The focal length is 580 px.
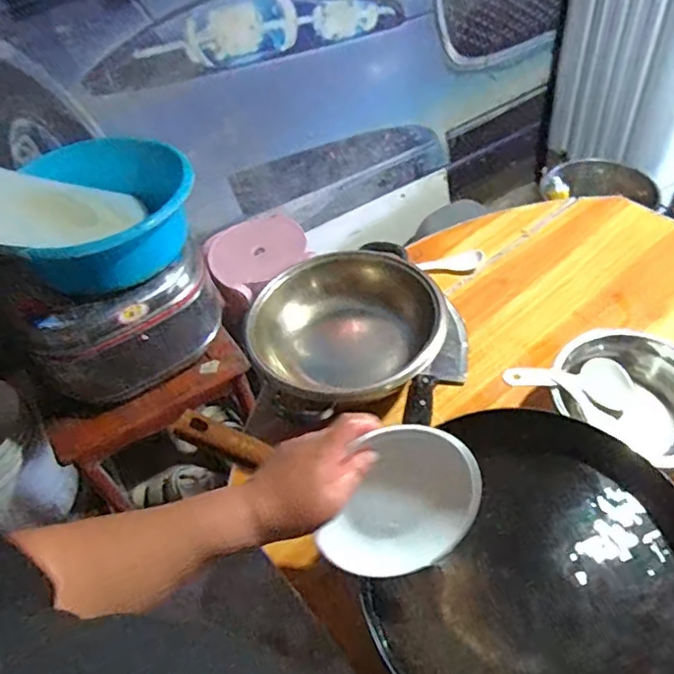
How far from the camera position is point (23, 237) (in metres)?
0.960

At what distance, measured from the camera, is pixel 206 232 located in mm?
1606

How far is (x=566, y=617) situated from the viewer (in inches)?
22.85

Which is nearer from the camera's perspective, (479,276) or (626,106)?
(479,276)

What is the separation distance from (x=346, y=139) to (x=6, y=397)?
3.548ft

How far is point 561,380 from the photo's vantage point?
0.718 meters

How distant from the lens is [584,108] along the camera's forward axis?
1832 millimetres

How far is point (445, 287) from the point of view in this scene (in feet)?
3.108

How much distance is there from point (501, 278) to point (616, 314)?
0.594 ft

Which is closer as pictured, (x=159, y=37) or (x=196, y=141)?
(x=159, y=37)

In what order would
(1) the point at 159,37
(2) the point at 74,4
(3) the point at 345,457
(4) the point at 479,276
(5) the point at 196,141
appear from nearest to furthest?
1. (3) the point at 345,457
2. (4) the point at 479,276
3. (2) the point at 74,4
4. (1) the point at 159,37
5. (5) the point at 196,141

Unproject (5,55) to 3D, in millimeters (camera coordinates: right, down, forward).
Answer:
(-601, -510, 1065)

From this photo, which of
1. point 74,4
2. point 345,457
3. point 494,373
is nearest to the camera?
point 345,457

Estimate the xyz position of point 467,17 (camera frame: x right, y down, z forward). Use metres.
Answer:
(0.352, -0.866, 1.571)

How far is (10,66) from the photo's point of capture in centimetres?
108.1

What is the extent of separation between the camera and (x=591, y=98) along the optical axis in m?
1.794

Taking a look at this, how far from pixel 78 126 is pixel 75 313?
0.415 meters

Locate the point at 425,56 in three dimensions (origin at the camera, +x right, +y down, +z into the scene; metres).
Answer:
(0.242, -0.763, 1.580)

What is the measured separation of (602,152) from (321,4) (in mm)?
1028

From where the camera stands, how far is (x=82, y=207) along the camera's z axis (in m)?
1.094

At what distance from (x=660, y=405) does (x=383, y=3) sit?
45.17 inches

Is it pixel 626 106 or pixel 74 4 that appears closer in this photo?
pixel 74 4

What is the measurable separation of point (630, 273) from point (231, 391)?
80.4cm
